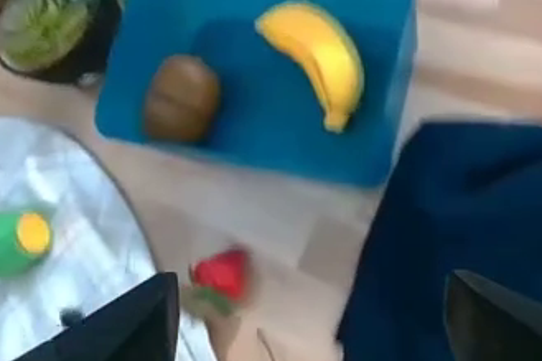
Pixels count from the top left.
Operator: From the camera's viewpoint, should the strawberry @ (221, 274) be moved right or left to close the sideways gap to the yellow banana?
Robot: right
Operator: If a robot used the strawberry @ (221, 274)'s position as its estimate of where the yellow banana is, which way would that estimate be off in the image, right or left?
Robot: left
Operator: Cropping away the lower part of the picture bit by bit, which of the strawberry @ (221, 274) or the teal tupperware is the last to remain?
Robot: the teal tupperware
